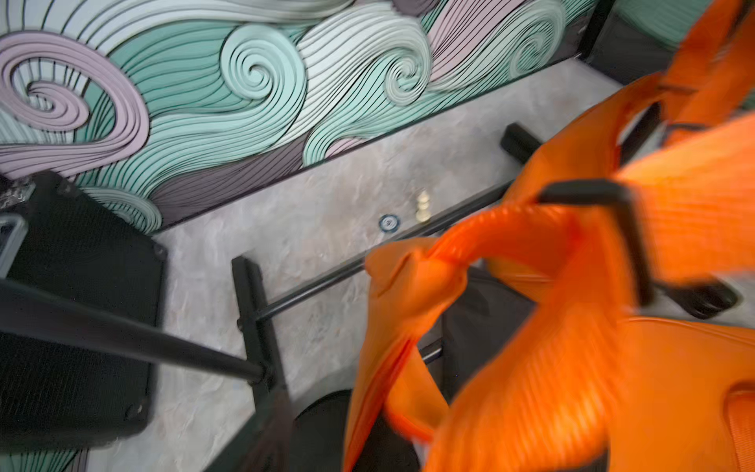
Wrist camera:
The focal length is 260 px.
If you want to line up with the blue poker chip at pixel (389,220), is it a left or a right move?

right

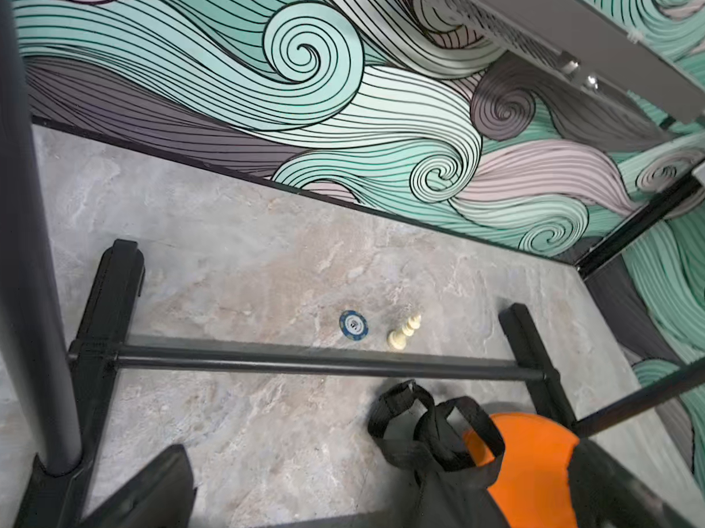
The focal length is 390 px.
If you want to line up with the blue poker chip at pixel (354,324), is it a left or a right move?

left

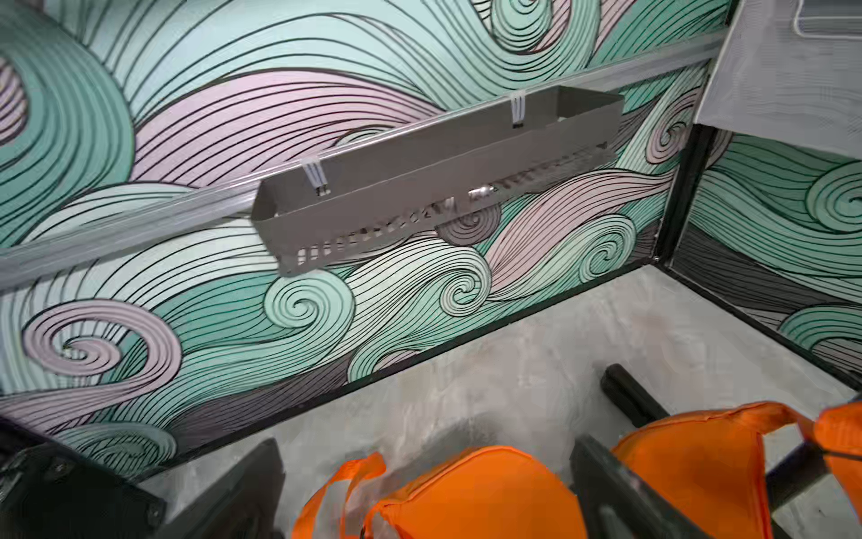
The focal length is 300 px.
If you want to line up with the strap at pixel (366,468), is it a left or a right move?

left

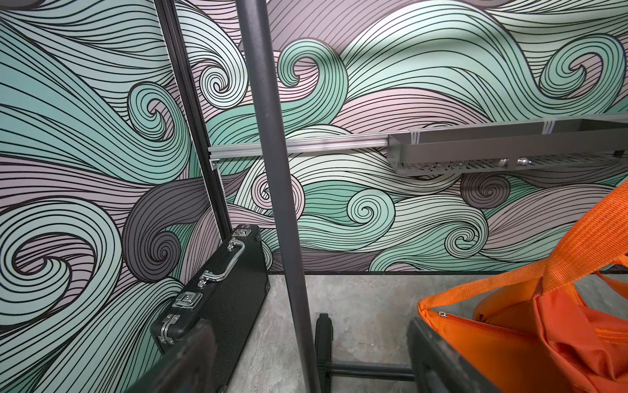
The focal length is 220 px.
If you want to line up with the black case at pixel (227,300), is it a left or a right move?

left

